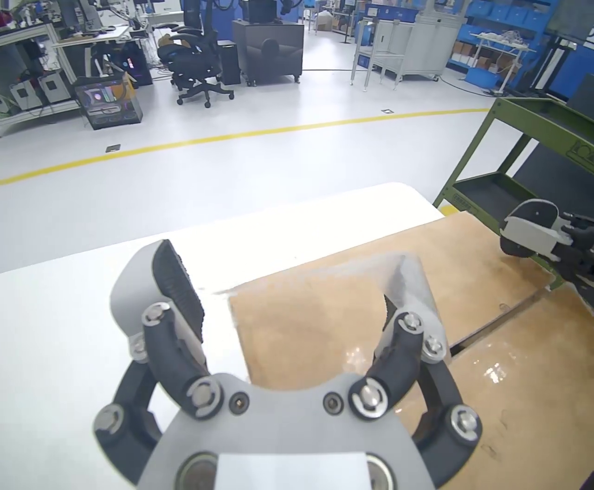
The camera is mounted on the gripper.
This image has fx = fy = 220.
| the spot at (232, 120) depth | 217 centimeters |
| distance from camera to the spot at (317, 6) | 445 centimeters |
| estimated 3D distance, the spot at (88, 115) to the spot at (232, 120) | 133 centimeters |
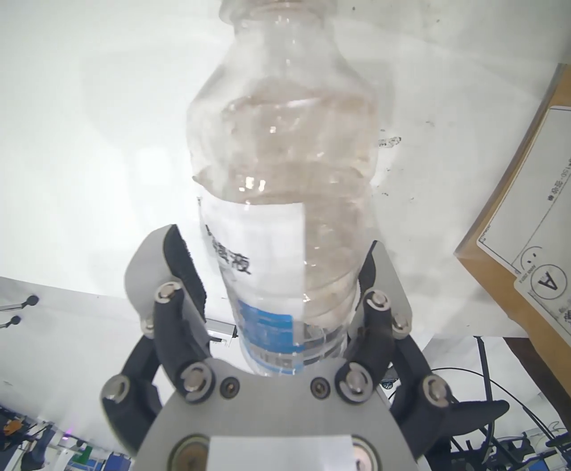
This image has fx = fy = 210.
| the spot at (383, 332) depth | 8 centimeters |
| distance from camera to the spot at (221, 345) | 125 centimeters |
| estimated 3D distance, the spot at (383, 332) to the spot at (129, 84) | 15 centimeters |
